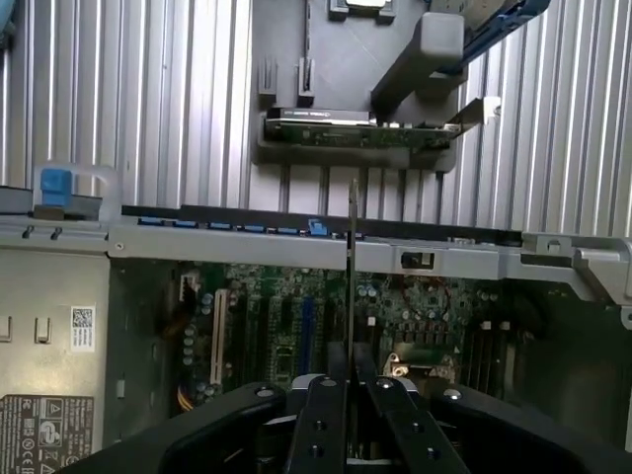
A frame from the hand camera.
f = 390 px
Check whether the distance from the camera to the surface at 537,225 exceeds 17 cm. Yes.
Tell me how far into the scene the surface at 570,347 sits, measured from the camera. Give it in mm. 316 mm.
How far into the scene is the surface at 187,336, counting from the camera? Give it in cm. 36.5 cm.
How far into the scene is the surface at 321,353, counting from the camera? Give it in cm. 38.0 cm.
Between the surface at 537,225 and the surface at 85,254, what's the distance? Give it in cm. 42.2 cm.
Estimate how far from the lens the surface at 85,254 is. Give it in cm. 21.1 cm.
